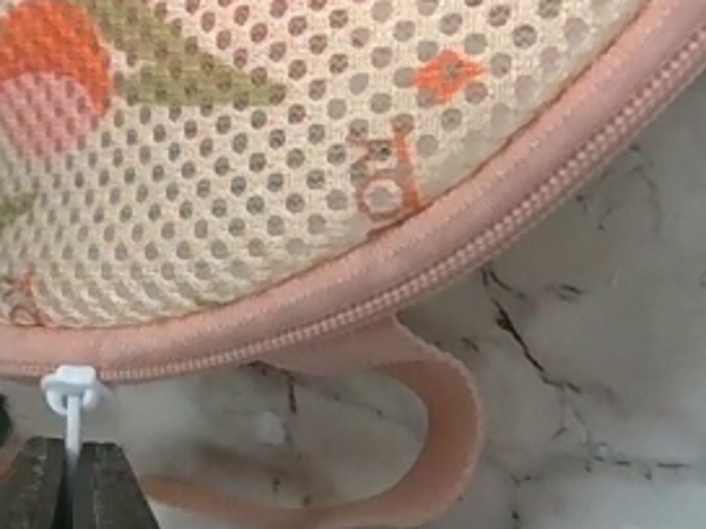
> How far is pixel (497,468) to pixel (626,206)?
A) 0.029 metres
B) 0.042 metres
B) 0.042 metres
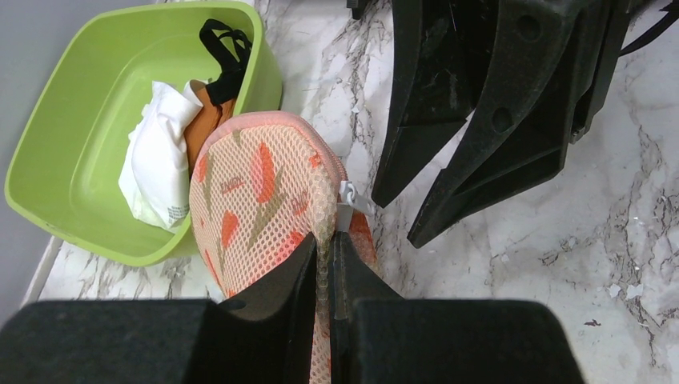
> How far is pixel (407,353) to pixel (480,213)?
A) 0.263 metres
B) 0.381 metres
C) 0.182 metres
A) 0.263 metres
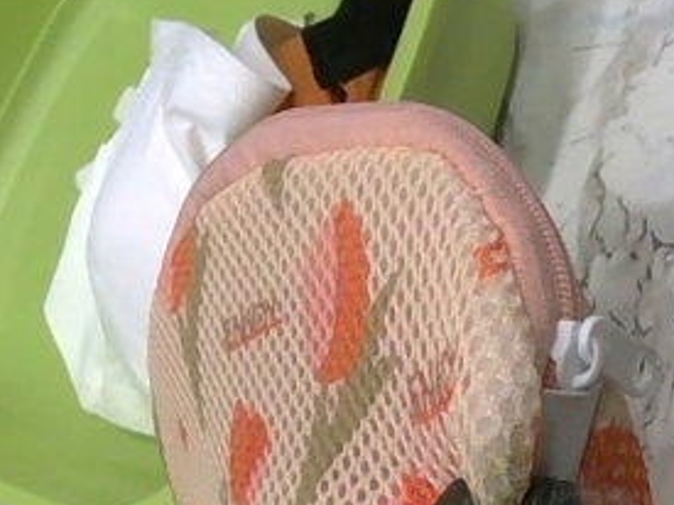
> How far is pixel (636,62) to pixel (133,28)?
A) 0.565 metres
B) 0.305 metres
B) 0.305 metres
